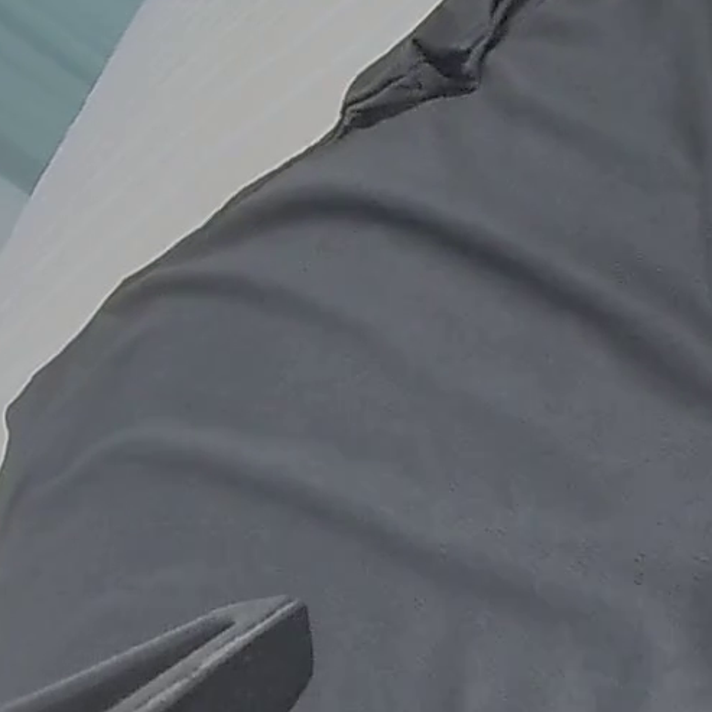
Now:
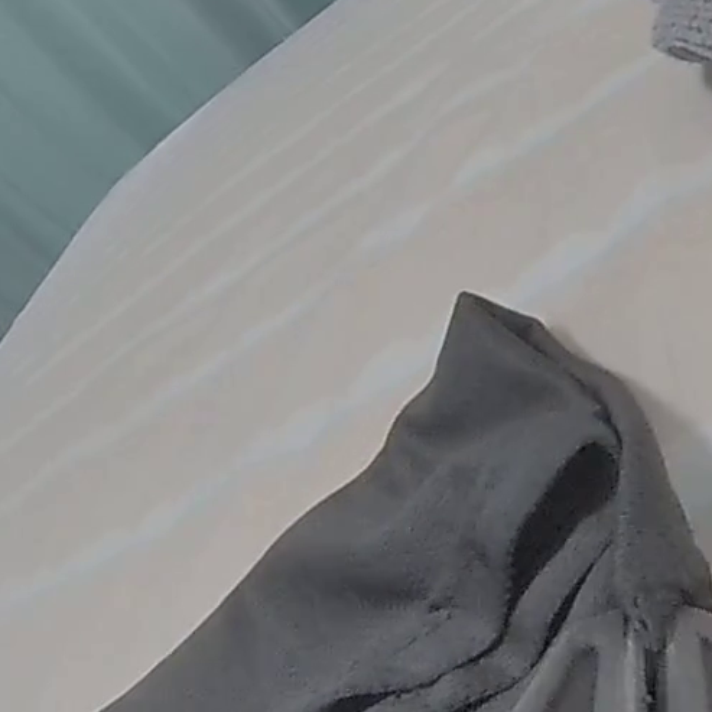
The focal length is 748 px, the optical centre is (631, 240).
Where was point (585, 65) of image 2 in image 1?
out of view
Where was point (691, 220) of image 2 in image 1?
out of view
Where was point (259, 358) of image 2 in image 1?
out of view
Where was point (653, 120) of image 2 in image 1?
out of view
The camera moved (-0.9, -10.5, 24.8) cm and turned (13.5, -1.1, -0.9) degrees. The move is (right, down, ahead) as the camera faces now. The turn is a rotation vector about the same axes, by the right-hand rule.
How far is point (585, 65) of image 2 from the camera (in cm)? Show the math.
Same point in image 1: out of view, so can't triangulate
Depth ≈ 26.5 cm
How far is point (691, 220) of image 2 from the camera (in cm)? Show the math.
Same point in image 1: out of view, so can't triangulate
Depth ≈ 16.6 cm
